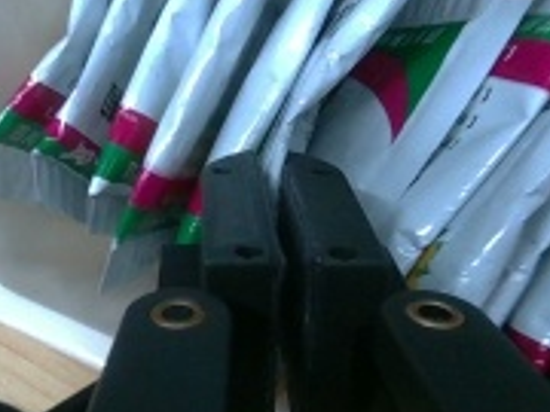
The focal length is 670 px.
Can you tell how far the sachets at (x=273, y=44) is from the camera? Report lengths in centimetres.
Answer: Approx. 11.9 cm.
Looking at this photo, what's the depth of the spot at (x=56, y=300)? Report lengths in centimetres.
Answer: Approx. 12.1 cm.
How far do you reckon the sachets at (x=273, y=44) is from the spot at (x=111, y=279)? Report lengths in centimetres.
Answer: Approx. 5.4 cm.
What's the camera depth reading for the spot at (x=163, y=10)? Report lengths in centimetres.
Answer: Approx. 12.1 cm.
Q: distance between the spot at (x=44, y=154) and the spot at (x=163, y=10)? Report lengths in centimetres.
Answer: Approx. 3.5 cm.
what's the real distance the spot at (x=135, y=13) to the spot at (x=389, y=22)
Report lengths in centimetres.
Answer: Approx. 4.6 cm.
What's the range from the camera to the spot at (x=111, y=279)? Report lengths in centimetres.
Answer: Approx. 12.6 cm.
